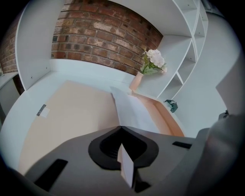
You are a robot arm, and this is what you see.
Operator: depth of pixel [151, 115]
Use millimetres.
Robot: around 259 mm
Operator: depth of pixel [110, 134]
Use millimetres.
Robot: around 75 mm
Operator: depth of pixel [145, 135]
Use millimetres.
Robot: around 68 mm
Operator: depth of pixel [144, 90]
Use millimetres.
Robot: around 431 mm
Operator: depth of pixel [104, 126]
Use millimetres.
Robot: around 142 mm
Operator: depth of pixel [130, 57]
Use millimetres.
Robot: around 412 mm
